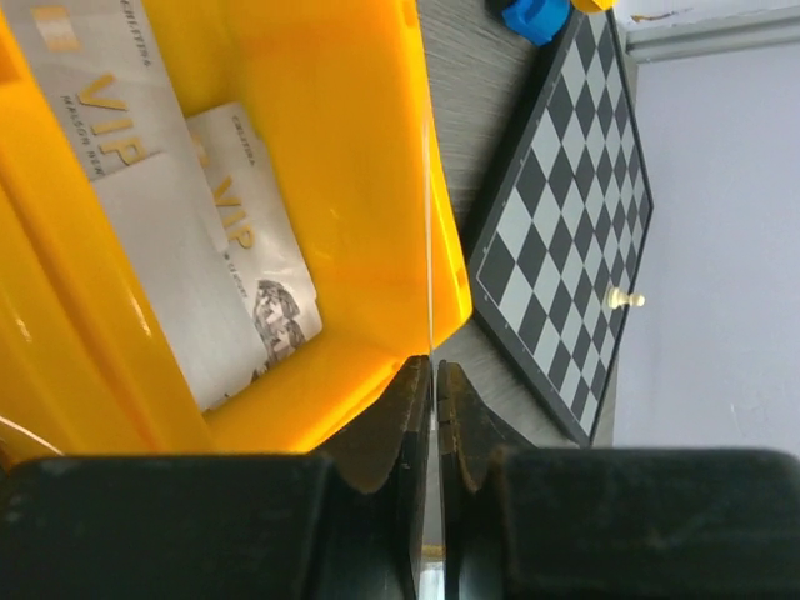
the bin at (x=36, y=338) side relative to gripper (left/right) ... left
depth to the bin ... 88 mm
